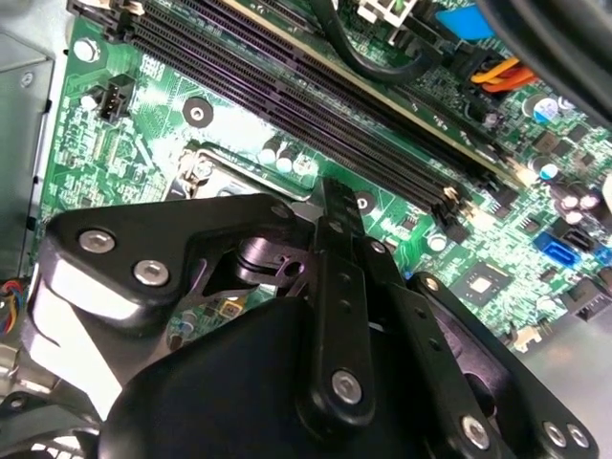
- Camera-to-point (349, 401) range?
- 6.3 centimeters
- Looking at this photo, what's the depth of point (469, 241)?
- 16.6 centimeters
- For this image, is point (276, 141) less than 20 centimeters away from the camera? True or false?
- True
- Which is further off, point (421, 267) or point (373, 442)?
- Point (421, 267)
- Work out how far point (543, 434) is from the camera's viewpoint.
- 7.8 centimeters
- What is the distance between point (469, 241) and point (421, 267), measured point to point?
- 2.4 centimeters
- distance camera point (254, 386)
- 6.5 centimeters
